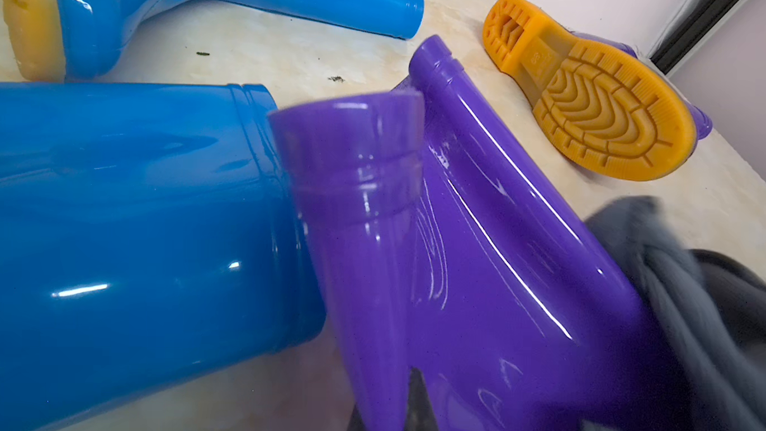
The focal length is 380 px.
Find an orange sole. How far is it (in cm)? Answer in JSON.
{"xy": [612, 116], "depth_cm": 29.2}
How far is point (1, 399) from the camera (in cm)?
9.6
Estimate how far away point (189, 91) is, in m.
0.17
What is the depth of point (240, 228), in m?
0.12
